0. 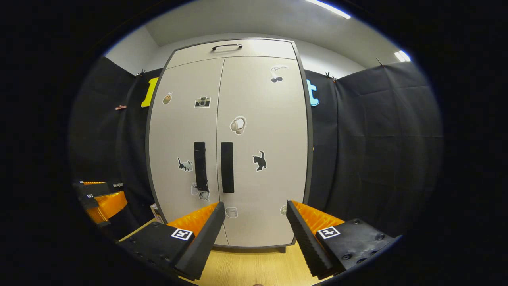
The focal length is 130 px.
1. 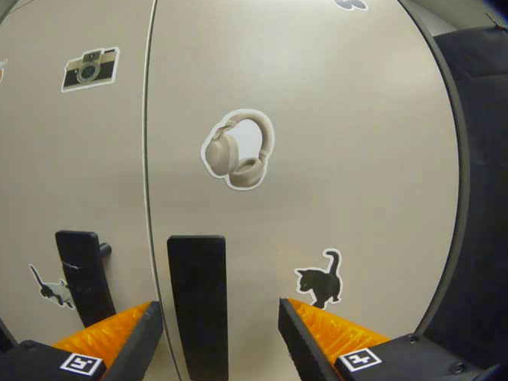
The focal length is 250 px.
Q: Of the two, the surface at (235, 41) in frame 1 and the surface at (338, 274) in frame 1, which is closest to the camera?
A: surface at (235, 41) in frame 1
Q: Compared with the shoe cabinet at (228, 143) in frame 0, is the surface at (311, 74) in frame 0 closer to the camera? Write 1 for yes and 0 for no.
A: 0
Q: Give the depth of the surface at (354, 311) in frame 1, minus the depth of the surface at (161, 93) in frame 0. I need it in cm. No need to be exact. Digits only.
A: -15
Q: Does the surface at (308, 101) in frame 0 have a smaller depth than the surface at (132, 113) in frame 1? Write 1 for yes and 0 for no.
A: 0
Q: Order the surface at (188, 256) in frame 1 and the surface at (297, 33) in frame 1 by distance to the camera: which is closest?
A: surface at (188, 256) in frame 1
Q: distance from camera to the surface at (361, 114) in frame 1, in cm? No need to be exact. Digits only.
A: 15
